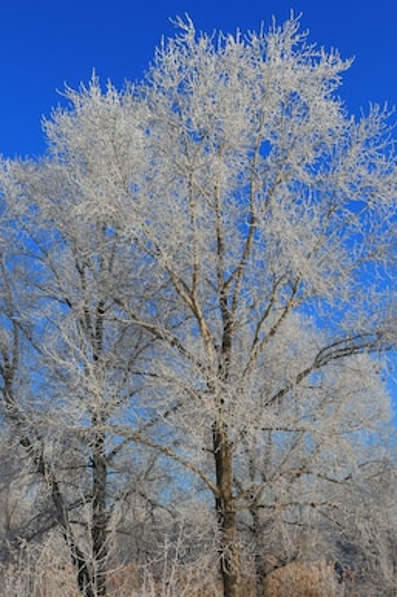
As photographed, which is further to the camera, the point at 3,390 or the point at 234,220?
the point at 3,390

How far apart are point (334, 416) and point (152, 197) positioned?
13.3 ft

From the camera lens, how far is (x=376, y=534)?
1370 cm

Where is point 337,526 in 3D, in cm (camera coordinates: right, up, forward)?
(214, -351, 1334)

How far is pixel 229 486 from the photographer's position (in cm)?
1259

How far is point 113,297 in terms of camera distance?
1295 centimetres

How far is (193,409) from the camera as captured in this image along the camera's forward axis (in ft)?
36.8

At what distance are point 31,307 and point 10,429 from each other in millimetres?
2280

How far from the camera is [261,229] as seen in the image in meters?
12.1

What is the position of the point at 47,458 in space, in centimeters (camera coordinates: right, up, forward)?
(-253, -267, 1430)

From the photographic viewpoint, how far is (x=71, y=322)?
13.4 metres

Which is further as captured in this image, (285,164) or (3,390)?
(3,390)

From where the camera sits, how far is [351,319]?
12.4m

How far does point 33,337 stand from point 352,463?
6587mm

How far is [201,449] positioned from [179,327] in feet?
8.35

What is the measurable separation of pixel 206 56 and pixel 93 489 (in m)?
7.63

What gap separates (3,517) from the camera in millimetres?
18842

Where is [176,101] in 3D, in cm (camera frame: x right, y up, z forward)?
(-31, 285, 1246)

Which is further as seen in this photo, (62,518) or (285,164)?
(62,518)

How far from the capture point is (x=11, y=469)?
15567mm

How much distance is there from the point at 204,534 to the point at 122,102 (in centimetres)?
778
